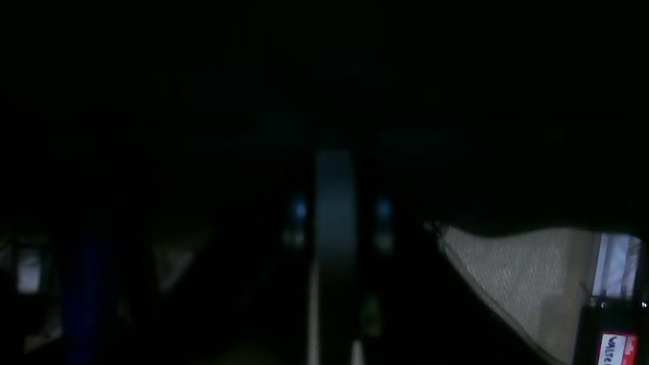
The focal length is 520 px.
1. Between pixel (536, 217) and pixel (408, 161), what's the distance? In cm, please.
3.4
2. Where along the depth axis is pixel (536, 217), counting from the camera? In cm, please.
12.7
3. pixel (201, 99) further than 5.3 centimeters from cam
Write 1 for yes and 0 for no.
1
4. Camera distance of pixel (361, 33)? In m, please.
0.122
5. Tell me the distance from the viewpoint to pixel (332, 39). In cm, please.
12.3
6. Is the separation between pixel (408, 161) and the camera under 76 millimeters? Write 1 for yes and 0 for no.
0
